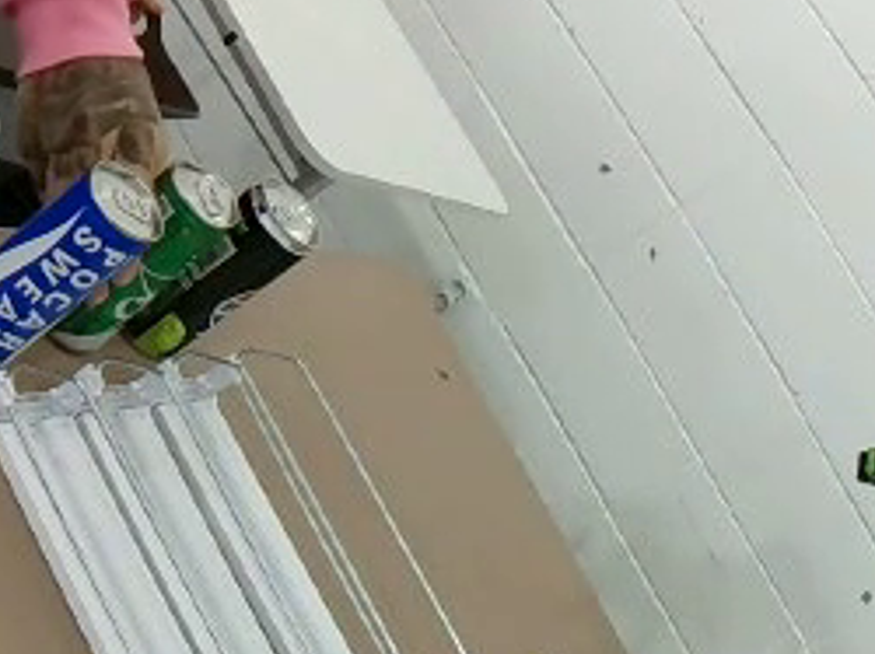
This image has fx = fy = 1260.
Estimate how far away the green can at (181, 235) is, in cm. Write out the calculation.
True size ~ 11.6 cm
Opposite edges: (111, 337), (220, 179)
Apparent size = sqrt((220 - 111)**2 + (337 - 179)**2) = 192 px
Distance from the camera = focal length * true size / apparent size = 1260 * 11.6 / 192 = 76.1 cm
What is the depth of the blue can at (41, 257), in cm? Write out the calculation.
True size ~ 5.0 cm
Opposite edges: (19, 232), (82, 302)
Apparent size = sqrt((82 - 19)**2 + (302 - 232)**2) = 94 px
Distance from the camera = focal length * true size / apparent size = 1260 * 5.0 / 94 = 67.0 cm
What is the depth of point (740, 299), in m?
2.08
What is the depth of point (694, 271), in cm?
210.7
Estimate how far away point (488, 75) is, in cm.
224.1
